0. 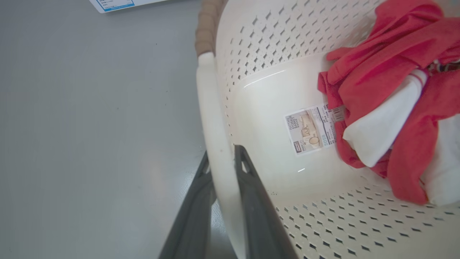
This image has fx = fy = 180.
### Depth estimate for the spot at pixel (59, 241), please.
346 mm

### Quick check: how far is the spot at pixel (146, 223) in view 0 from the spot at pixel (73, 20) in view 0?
501 mm

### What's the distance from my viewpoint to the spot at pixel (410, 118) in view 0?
160 mm

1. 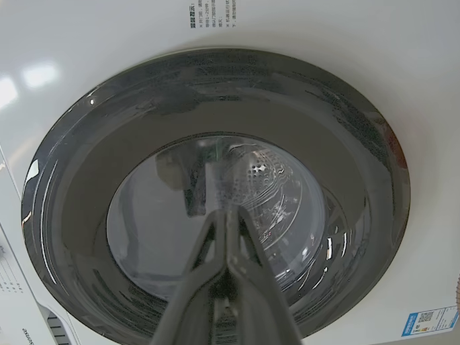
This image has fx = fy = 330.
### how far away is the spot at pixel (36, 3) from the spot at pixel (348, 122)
307 mm

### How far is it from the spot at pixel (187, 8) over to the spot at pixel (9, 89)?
202 mm

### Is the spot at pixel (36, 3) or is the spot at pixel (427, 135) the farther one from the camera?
the spot at pixel (427, 135)

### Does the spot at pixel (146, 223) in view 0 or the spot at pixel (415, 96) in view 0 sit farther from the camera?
the spot at pixel (146, 223) in view 0

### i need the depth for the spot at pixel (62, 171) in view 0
363 mm

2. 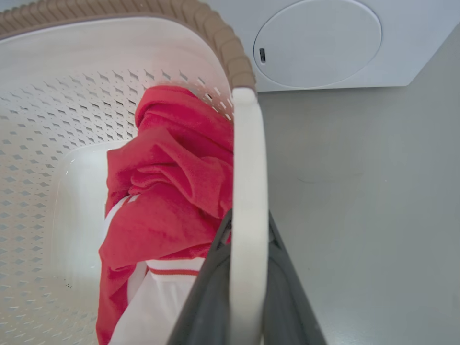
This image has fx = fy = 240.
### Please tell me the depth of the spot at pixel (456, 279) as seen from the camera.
186 mm

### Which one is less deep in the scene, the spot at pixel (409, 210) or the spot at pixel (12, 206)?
the spot at pixel (409, 210)

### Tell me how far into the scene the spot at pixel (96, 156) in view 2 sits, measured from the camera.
263 mm

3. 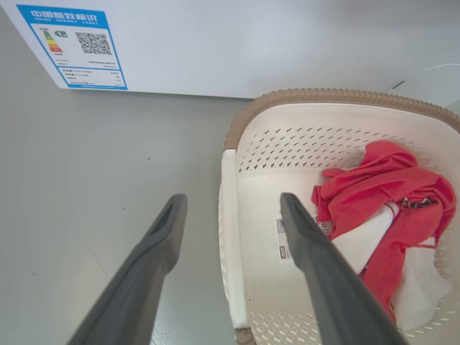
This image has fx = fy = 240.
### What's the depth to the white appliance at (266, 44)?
221 mm

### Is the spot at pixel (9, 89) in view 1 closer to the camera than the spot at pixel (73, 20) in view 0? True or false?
true

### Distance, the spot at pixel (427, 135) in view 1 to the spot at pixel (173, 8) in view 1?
309 mm

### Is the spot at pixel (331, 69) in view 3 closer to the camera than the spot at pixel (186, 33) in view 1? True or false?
true

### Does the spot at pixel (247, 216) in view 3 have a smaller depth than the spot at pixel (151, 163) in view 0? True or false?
true

